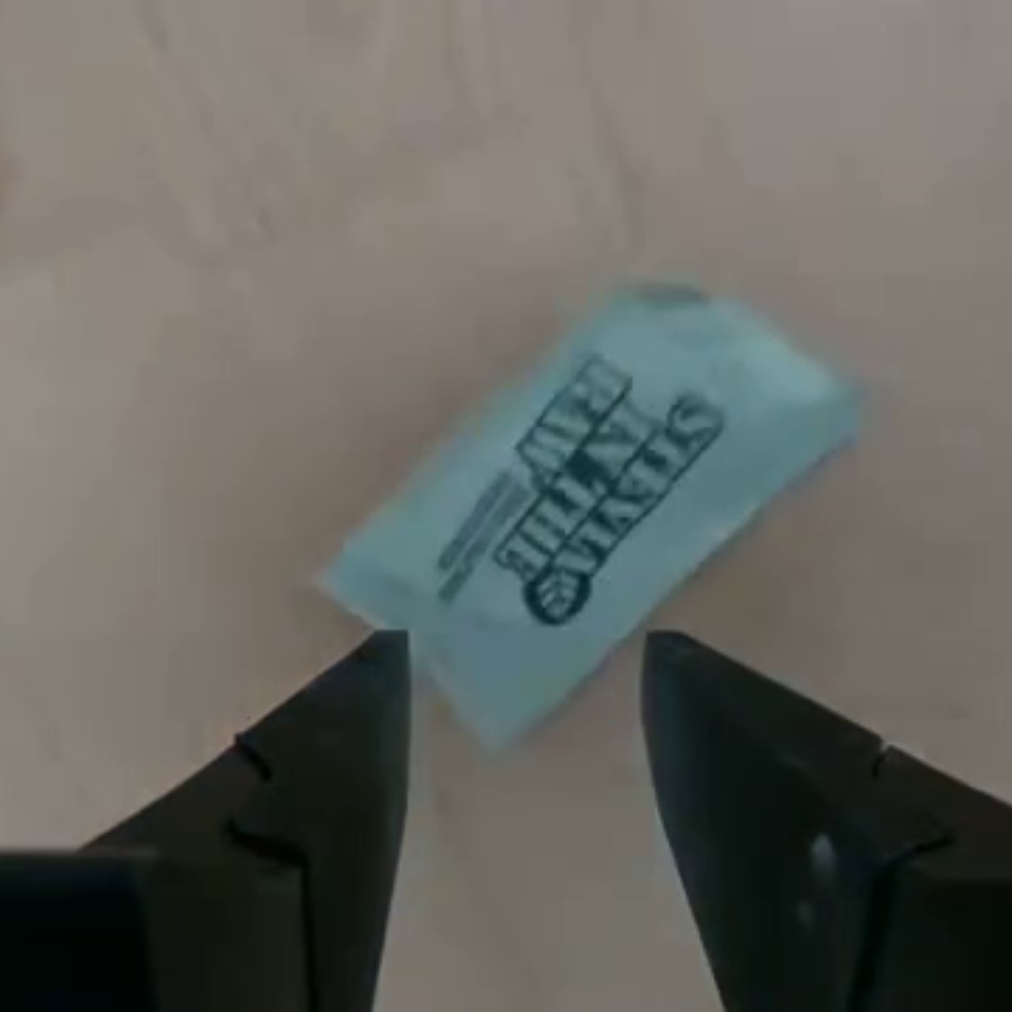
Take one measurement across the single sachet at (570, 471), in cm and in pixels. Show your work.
True size ~ 3.4 cm
Edge pixels: (497, 392), (676, 587)
Size in pixels = sqrt((676 - 497)**2 + (587 - 392)**2) = 265 px
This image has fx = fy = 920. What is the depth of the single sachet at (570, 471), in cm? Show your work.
Distance from the camera = focal length * true size / size in pixels = 920 * 3.4 / 265 = 11.8 cm
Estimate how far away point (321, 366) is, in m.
0.119
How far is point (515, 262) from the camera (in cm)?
11.4
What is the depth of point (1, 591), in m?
0.131
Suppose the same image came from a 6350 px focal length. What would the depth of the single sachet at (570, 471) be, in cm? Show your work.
Distance from the camera = focal length * true size / size in pixels = 6350 * 3.4 / 265 = 81.5 cm
